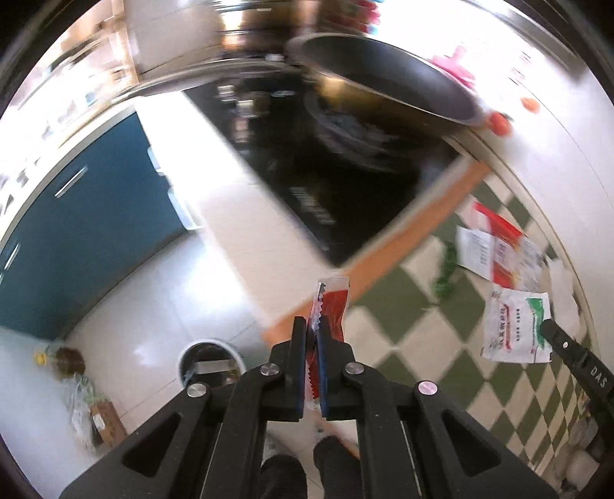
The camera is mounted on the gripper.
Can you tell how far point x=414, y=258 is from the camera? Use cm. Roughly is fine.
~30 centimetres.
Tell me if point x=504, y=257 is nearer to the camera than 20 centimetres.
No.
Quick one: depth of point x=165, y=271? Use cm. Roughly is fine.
~101 centimetres.
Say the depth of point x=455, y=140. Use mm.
~416 millimetres.
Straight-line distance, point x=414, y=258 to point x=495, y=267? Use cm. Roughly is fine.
~18 centimetres.
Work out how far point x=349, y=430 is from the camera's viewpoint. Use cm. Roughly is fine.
~21 centimetres.
